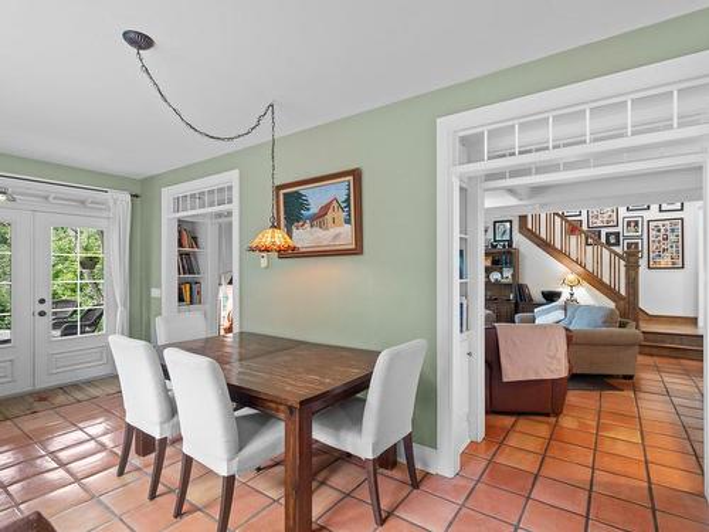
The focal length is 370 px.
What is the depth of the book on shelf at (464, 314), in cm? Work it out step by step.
Endpoints: (463, 295), (463, 332)
Actual size: about 26.3 cm
Size in pixels = 332 - 295 = 37 px
Depth = focal length * actual size / size in pixels = 370 * 26.3 / 37 = 263.0 cm
